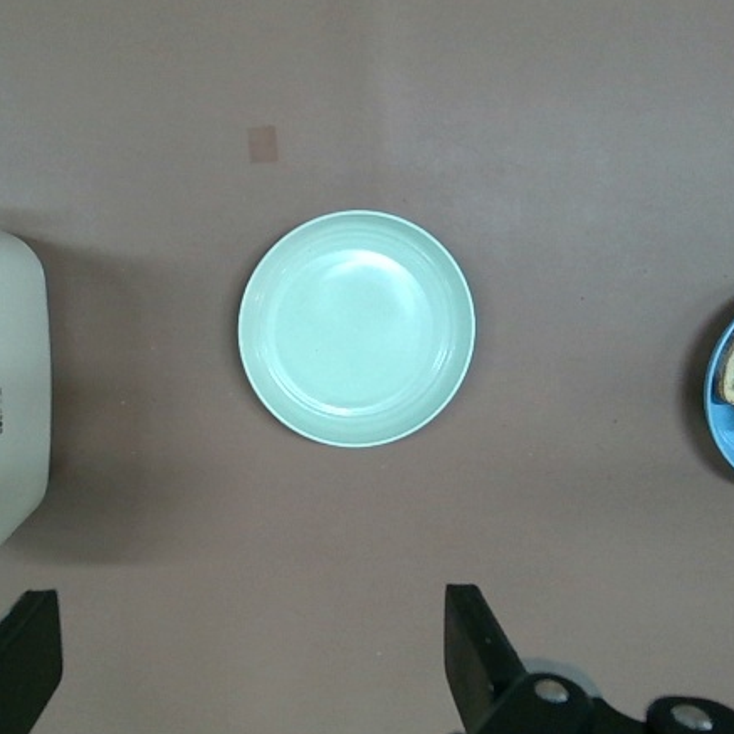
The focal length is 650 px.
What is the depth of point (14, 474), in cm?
46.8
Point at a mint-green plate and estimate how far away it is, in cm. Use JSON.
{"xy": [356, 311], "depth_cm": 55.9}
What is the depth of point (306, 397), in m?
0.565
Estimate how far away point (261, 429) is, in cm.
57.5
